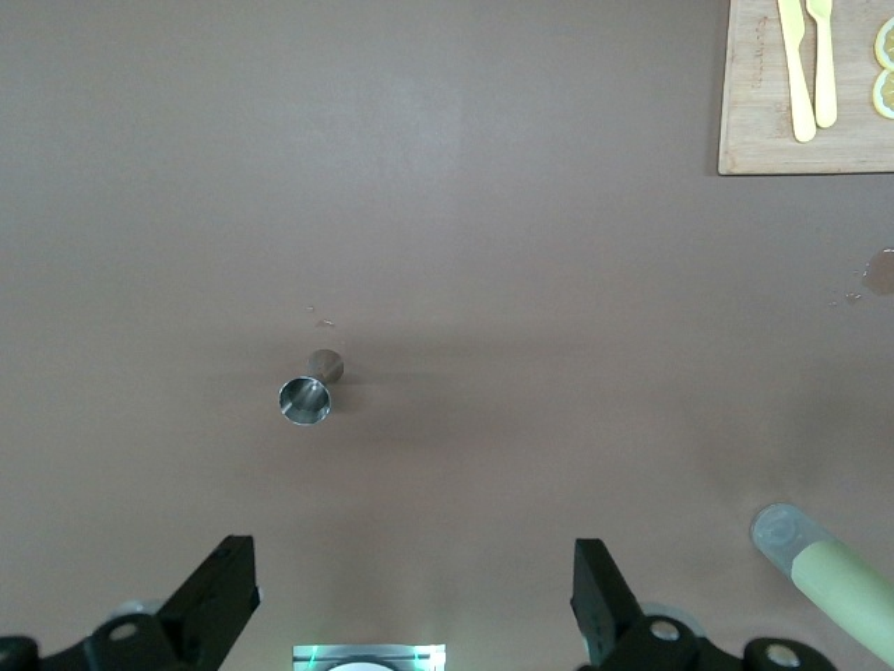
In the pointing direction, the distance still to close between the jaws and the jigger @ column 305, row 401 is 349 mm.
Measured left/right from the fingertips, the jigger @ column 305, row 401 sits 130 mm to the left.
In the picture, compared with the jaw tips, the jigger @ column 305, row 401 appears higher.
